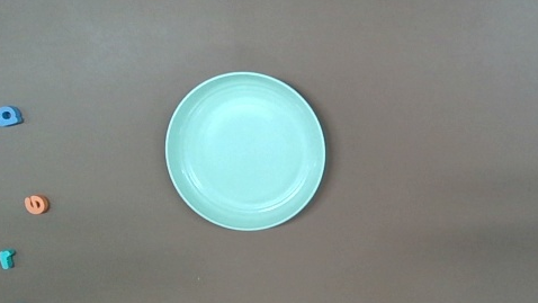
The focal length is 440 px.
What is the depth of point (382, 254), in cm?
58.4
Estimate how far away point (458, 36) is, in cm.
53.6
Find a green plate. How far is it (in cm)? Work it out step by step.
Position in the image: (245, 150)
Edge pixels: (166, 151), (325, 151)
Apparent size = 325 - 166 = 159 px
Actual size ~ 20.0 cm
Depth = focal length * actual size / apparent size = 440 * 20.0 / 159 = 55.3 cm
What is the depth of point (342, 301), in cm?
59.7
